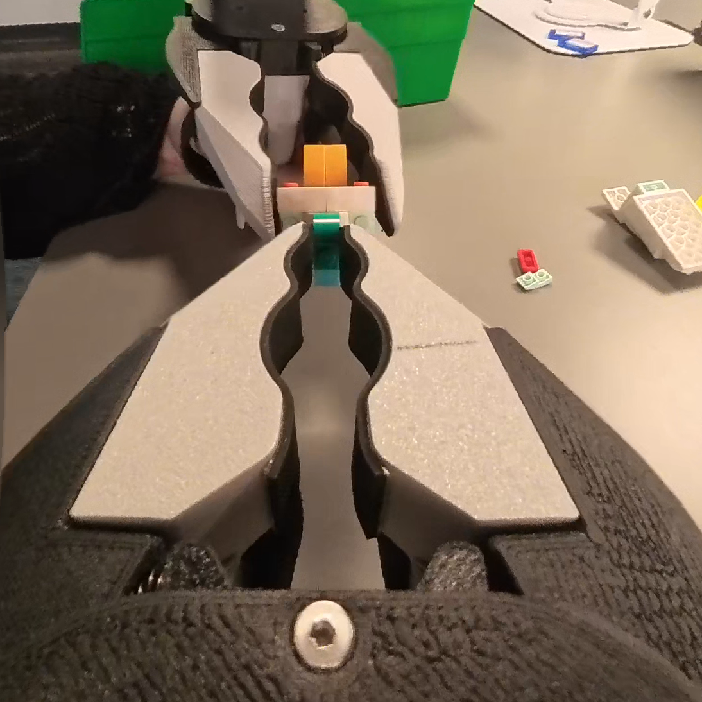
From the lens, the spot at x=211, y=81 is about 7.3 inches away.
The spot at x=115, y=205 sits 12.2 inches from the camera.
Measured in 3D, the distance from the spot at x=569, y=158 to the spot at x=224, y=424 is 14.1 inches.
In this image, the depth of the spot at x=224, y=424 is roughly 3.1 inches.
Seen from the camera, the spot at x=139, y=396 lies at a depth of 3.2 inches.
